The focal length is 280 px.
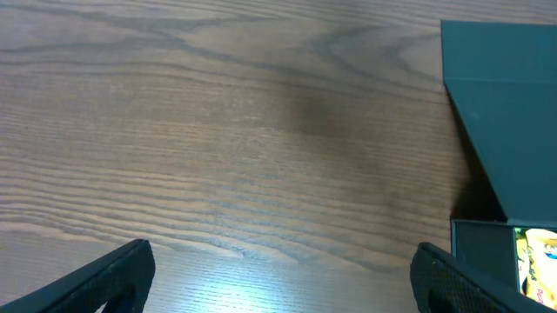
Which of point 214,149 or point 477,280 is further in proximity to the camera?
point 214,149

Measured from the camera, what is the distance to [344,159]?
1.043 ft

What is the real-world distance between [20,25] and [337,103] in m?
0.42

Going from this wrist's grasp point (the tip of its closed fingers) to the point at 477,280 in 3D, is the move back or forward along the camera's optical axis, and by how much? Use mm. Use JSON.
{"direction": "back", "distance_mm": 28}

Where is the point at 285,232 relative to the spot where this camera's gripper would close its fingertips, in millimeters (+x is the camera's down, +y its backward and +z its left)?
(48, -210, -6)

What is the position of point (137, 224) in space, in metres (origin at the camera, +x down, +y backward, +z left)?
(0.075, -0.310, 0.159)

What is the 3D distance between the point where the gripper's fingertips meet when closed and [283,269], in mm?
220

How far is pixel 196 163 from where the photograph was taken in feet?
1.05

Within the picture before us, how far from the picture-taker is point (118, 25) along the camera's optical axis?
0.36 m

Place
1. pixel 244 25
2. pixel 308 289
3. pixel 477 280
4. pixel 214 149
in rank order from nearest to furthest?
pixel 477 280 < pixel 308 289 < pixel 214 149 < pixel 244 25

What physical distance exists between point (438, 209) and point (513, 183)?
0.255ft

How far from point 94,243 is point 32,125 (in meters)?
0.16

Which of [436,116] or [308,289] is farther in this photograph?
[436,116]

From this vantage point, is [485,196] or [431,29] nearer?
[485,196]

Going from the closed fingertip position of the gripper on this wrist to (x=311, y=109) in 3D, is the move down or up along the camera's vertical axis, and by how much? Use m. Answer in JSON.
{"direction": "up", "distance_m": 0.089}

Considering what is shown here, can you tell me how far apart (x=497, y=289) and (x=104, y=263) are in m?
0.10

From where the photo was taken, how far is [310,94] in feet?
1.09

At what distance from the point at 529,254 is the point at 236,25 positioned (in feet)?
1.30

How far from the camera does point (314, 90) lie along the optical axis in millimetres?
334

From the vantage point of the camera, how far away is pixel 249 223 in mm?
308

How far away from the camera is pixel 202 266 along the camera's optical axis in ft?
0.99

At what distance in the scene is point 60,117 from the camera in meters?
0.34

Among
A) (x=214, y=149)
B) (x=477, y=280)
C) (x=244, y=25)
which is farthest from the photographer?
(x=244, y=25)

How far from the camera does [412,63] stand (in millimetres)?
337

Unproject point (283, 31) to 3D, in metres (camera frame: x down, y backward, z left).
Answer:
(-0.155, -0.349, -0.003)

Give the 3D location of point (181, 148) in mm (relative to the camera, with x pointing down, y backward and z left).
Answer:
(-10, -325, 114)
